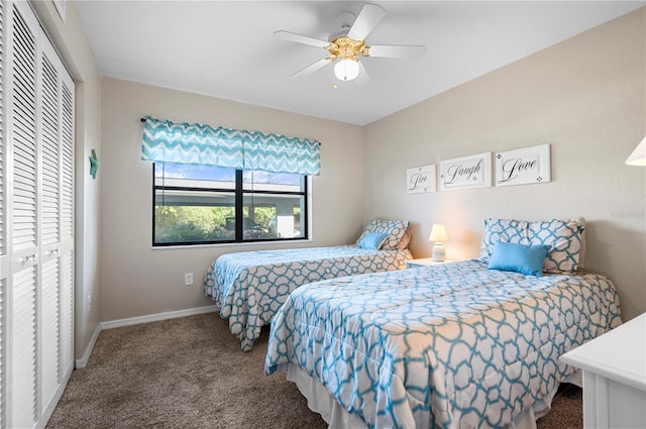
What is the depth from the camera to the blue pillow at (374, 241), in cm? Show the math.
Edge pixels: (358, 247), (387, 235)
Physical size across the view ≈ 39.7 cm
Size in pixels = √((387 − 358)² + (247 − 235)²) = 31 px
Focal length ≈ 300 px
Distance from the camera = focal length × physical size / size in pixels = 300 × 39.7 / 31 = 384.2 cm
